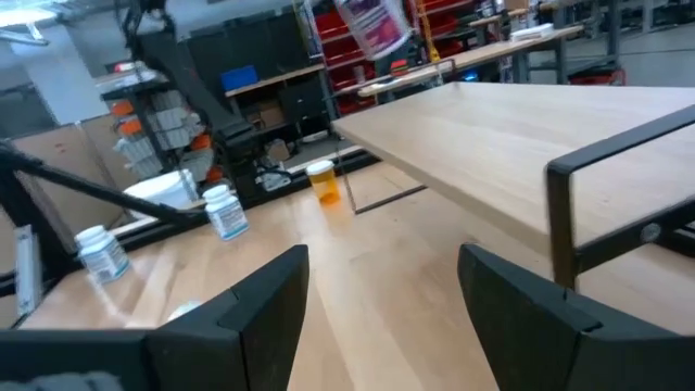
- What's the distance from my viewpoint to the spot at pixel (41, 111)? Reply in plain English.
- Measured from the camera, the spot at pixel (41, 111) is 3939 millimeters away.
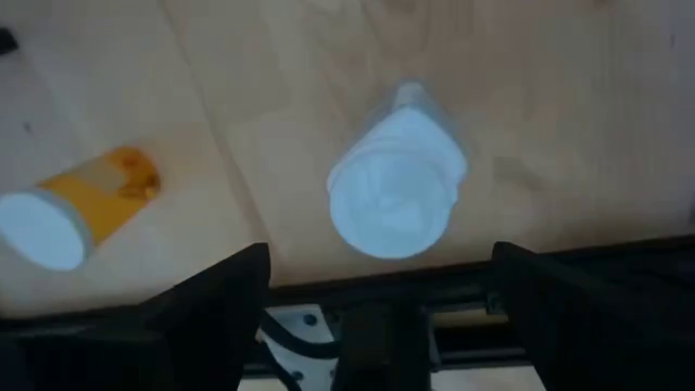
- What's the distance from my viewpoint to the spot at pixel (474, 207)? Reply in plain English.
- Measured from the camera, the spot at pixel (474, 207) is 188 millimeters away.
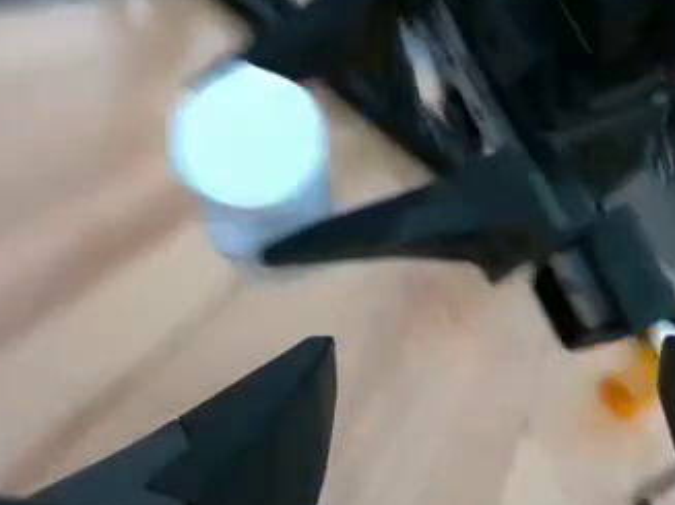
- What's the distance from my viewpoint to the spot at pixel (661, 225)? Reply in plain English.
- Measured from the camera, the spot at pixel (661, 225) is 3130 millimeters away.
